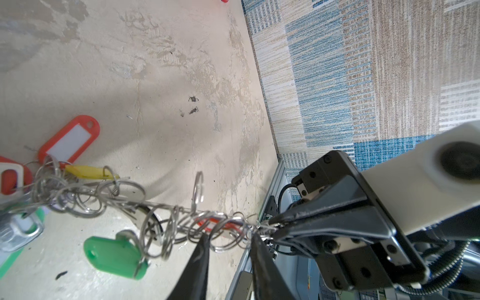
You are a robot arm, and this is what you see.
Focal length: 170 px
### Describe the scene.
A robotic gripper with dark fingers is at a tangled string of metal rings with colourful plastic tags, including red, green and yellow ones. They are over a pale, worn surface with stains and marks. A patterned rug in blue, white and beige lies beyond the surface's edge.

### to point at the red tag at [70, 137] how must the gripper move in left right and up down
In centimeters, please.
13.3 left, 2.9 up

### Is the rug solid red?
No, it's patterned in blue, white and beige.

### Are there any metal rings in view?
Yes, a tangle of them.

### how far till the fingertips are even with the red tag at [70, 137]
In centimeters, please. Number only.
6.9

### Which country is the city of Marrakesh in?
Morocco.

